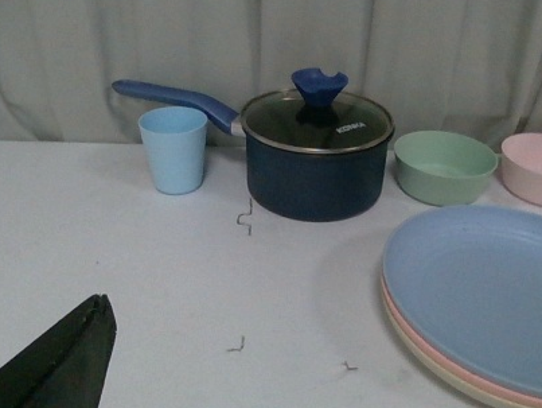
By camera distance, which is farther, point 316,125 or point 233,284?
point 316,125

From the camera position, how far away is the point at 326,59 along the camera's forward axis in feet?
2.089

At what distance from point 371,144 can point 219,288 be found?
0.684 feet

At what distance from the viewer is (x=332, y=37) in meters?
0.619

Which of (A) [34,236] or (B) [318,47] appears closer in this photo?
(A) [34,236]

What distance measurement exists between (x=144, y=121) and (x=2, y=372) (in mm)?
557

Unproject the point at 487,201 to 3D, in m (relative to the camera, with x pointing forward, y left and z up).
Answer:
(0.627, -0.254, 0.003)

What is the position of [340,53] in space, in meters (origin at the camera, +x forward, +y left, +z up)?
(0.631, -0.083, 0.179)

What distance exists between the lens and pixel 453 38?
0.610 m

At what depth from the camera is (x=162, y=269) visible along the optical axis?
1.677 ft

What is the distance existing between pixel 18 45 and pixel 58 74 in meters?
0.056

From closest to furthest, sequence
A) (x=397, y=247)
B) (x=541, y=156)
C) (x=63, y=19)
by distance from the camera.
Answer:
(x=397, y=247) < (x=63, y=19) < (x=541, y=156)

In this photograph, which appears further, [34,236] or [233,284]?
[34,236]

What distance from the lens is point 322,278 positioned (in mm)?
504

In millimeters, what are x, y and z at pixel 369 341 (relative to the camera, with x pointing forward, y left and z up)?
(438, -79, -111)

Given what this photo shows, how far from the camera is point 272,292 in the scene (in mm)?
484

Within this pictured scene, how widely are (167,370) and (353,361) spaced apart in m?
0.143

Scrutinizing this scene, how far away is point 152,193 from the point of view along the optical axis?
0.632 meters

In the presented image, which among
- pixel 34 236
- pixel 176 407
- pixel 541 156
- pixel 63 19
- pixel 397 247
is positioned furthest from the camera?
pixel 541 156

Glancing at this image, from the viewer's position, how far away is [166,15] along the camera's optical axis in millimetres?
601

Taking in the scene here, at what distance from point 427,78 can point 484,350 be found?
1.151 ft

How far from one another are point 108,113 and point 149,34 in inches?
5.08

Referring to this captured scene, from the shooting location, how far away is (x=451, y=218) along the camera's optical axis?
1.726ft
